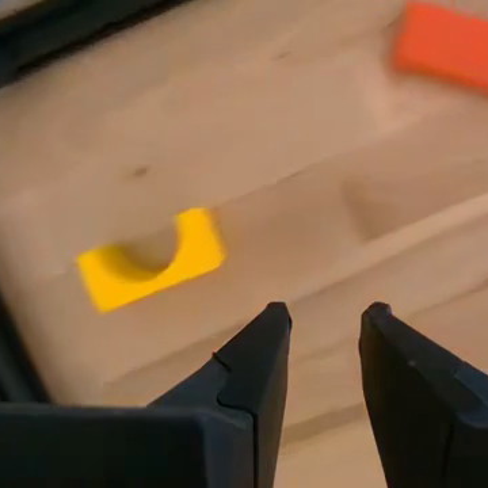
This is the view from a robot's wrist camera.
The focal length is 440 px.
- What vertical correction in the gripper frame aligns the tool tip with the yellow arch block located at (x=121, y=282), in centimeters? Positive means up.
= -2.8
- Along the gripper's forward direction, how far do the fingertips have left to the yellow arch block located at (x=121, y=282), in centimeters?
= 8.7
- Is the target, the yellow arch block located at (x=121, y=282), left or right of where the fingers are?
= left
